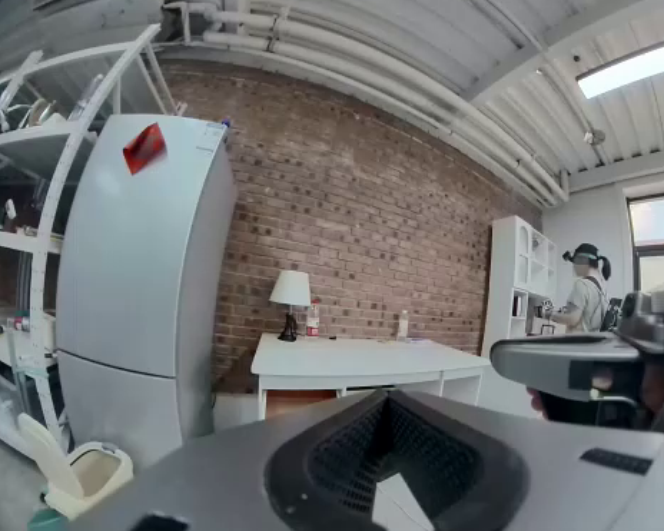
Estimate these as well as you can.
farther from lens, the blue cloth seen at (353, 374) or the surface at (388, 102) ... not in the image
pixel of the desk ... (364, 358)
